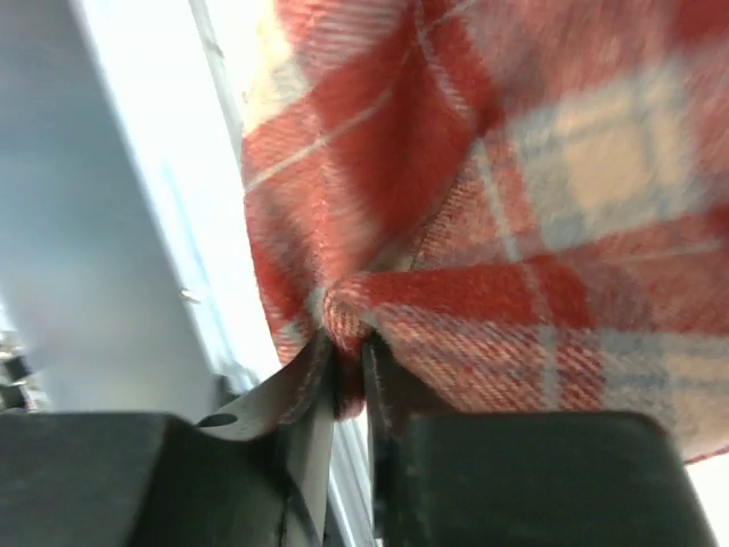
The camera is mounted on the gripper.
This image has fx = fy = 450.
How far is the spot at (680, 29) from where the picture was taken?
About 13.0 cm from the camera.
Please tell me the depth of the spot at (434, 31) as seen from the camera.
It's roughly 14.9 cm from the lens.
The spot at (129, 100) is how far from the camera?
I'd say 28.0 cm.
Say how far the spot at (434, 31) is from the spot at (680, 29).
I get 7.2 cm.
